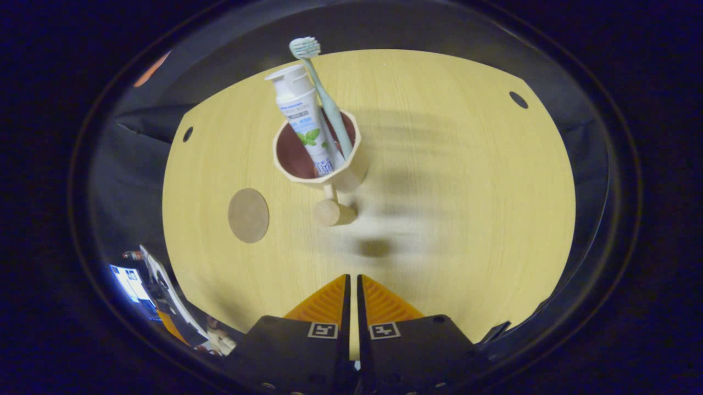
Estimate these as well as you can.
Q: Given the spot at column 213, row 140 and the spot at column 328, row 306, return the one farther from the camera.
A: the spot at column 213, row 140
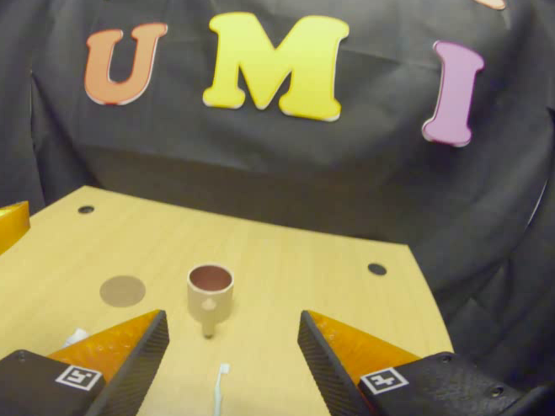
Q: Given the spot at column 310, row 73 and the spot at column 361, row 267, return the one farther from the camera.
A: the spot at column 361, row 267
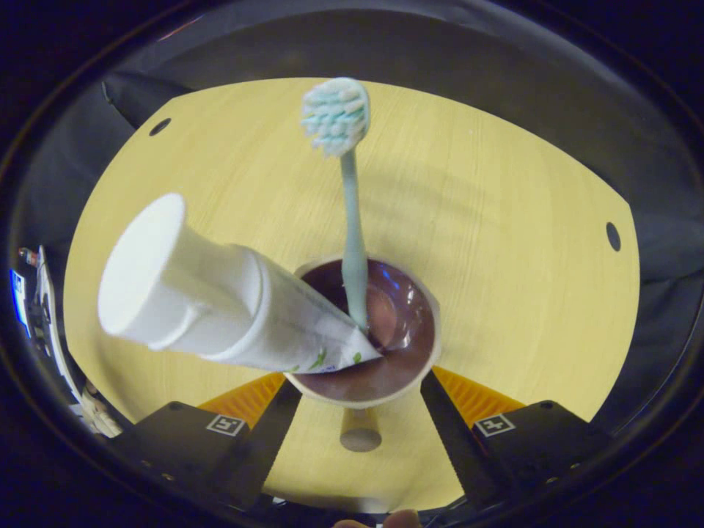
Q: Given the spot at column 447, row 184 and the spot at column 394, row 408, return the one farther from the camera.
A: the spot at column 447, row 184
